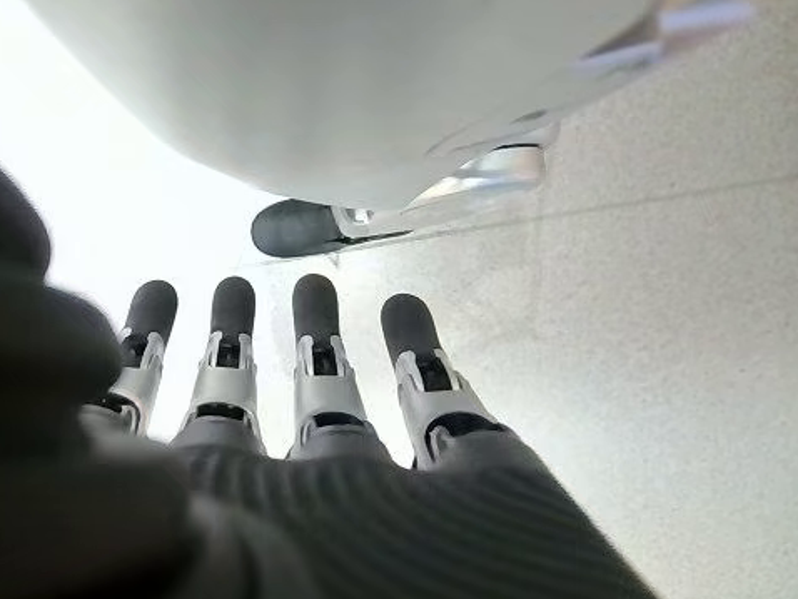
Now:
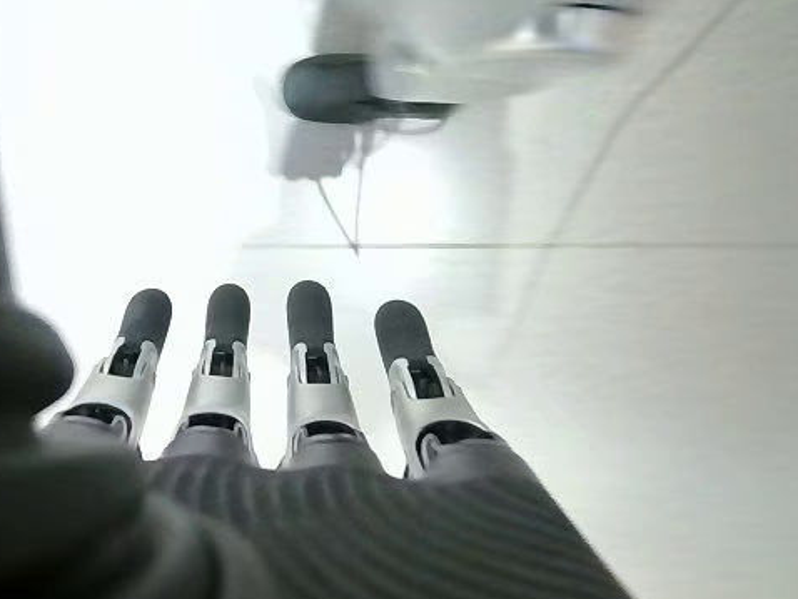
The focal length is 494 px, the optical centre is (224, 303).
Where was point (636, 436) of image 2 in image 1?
[506, 400]
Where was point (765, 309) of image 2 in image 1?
[583, 265]
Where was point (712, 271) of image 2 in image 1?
[525, 242]
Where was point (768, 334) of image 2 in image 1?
[594, 286]
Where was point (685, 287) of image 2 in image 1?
[507, 261]
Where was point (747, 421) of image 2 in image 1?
[600, 367]
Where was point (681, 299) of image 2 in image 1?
[507, 272]
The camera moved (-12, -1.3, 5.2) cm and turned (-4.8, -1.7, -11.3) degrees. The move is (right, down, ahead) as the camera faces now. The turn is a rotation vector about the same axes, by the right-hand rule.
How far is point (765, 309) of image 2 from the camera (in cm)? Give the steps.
Same point in image 1: (583, 265)
Lens distortion: too large to triangulate
Estimated depth ≈ 47.9 cm
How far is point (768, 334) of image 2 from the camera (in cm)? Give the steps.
Same point in image 1: (594, 286)
Lens distortion: too large to triangulate
Estimated depth ≈ 48.3 cm
